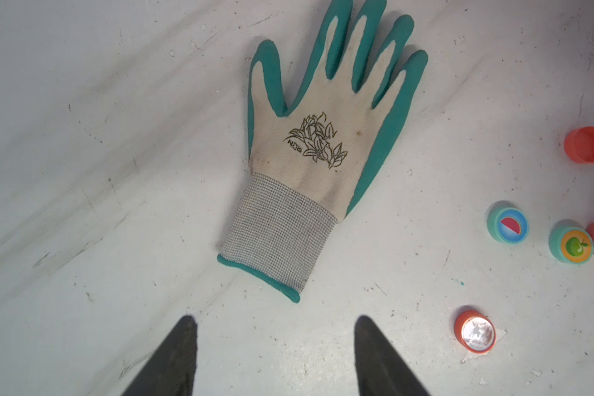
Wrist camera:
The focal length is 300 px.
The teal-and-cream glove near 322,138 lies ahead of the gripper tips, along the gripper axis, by 15.7 cm.
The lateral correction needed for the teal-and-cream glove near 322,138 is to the right.
